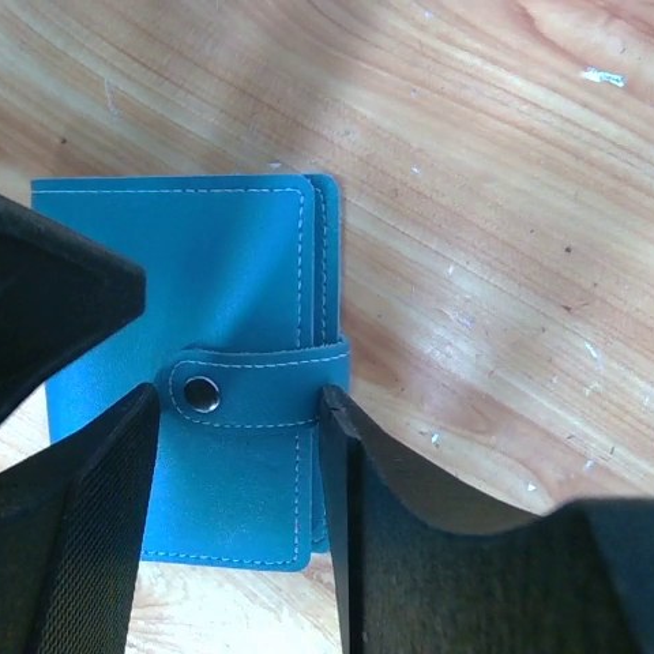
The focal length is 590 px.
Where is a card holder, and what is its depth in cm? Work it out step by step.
Position in the image: (233, 341)
Opposite edges: (188, 178), (196, 563)
Apparent span = √((196 - 188)² + (563 - 178)²) = 385 px
True span ≈ 10.1 cm
Depth = focal length · true span / apparent span = 590 · 10.1 / 385 = 15.5 cm
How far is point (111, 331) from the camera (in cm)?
11.9
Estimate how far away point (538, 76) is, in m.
0.140
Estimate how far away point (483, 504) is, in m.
0.076
